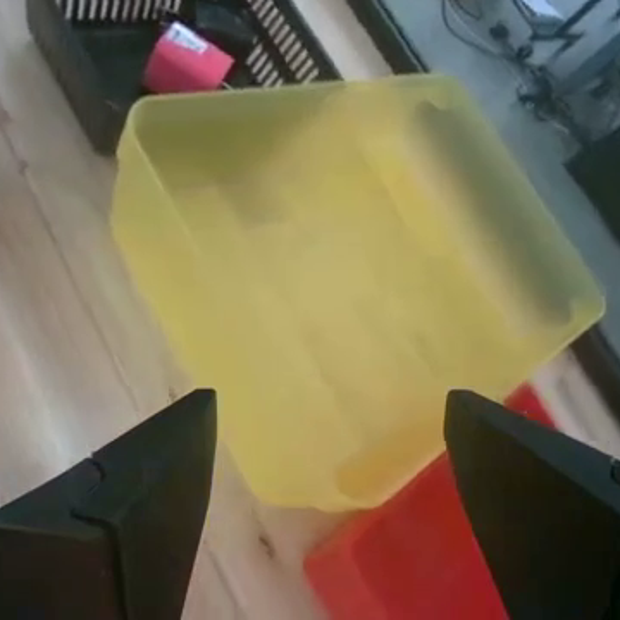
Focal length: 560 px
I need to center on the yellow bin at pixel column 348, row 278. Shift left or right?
right
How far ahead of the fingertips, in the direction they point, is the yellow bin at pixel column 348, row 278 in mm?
231 millimeters
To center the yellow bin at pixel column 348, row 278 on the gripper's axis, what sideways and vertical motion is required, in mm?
right 30 millimeters, down 44 millimeters
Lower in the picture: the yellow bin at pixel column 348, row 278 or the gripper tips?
the gripper tips
